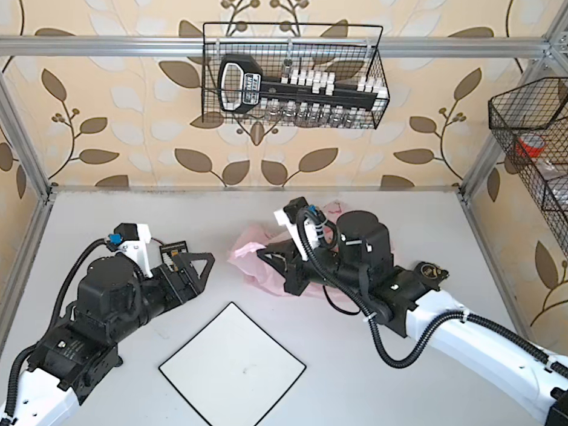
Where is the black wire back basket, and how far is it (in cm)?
(261, 76), 84.0 cm
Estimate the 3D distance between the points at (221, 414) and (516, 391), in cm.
51.4
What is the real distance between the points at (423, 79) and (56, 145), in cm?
90.8
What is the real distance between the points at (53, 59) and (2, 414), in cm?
78.1
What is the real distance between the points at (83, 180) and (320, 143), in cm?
66.1
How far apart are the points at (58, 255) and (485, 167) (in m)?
1.13
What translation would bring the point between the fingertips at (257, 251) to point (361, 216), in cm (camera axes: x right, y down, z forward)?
13.7, -5.4, -14.5
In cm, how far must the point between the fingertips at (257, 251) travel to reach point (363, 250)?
21.5
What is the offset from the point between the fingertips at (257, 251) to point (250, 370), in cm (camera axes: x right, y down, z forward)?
-0.6, 24.5, 12.5
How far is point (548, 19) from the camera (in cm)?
90.1
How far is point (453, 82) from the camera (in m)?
1.02
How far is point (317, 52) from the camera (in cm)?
93.2
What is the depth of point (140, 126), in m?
1.11
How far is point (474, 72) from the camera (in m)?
1.00
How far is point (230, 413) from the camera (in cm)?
83.9
